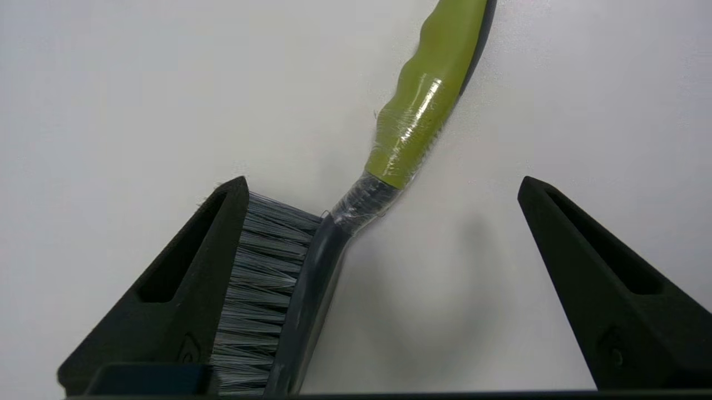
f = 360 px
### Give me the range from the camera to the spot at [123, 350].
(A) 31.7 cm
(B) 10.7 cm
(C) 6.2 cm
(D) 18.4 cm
C

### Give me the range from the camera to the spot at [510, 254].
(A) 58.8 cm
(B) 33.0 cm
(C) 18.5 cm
C

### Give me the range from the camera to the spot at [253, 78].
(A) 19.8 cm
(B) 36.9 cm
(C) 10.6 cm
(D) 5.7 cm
A

